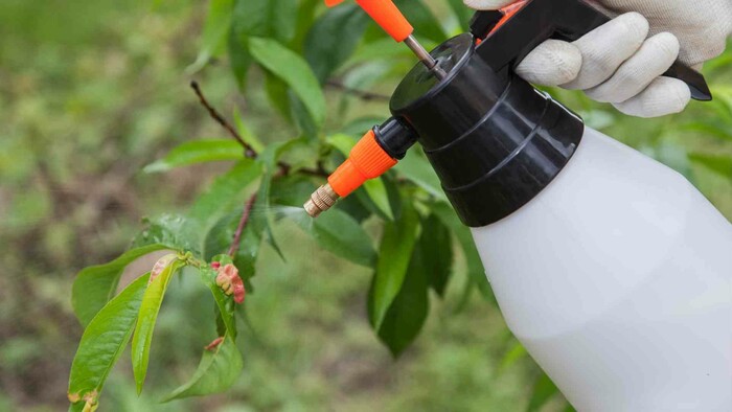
What's the length of the vector from the black pump cap at column 486, row 132 to the green leaf at column 150, row 320?
Answer: 17.9 cm
To pick up the orange plastic connector at column 361, row 165, how wide is it across?
Answer: 1.7 cm
What's the black pump cap's width?
Answer: 6.0 cm
Let me know the depth of the black pump cap.
Answer: 62.4 cm
